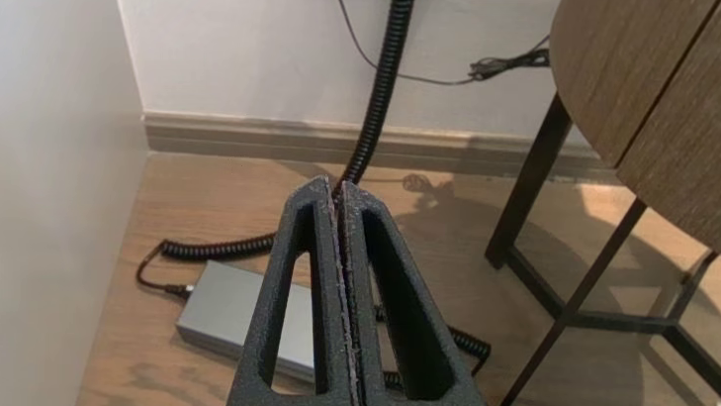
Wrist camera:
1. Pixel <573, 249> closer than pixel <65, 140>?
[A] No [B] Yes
A
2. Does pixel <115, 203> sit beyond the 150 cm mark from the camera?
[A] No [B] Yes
A
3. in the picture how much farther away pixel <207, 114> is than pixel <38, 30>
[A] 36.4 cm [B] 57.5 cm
A
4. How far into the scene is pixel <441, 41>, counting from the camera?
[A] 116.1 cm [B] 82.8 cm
B
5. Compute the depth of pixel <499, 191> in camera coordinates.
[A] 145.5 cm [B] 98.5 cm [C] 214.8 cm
B
